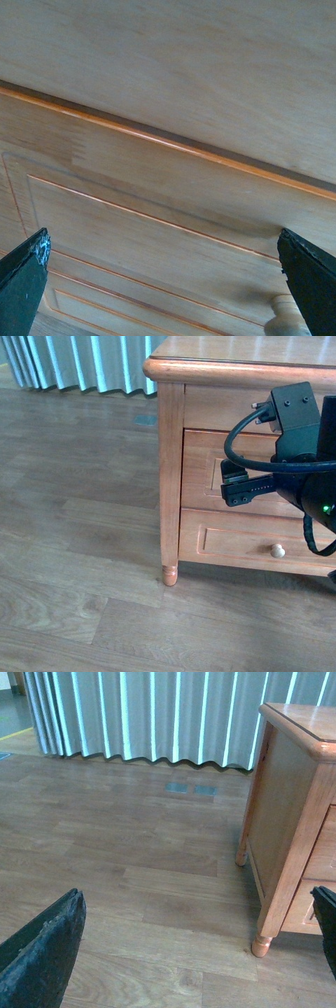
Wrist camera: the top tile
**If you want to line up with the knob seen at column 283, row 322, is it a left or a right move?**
Right for the knob seen at column 283, row 322.

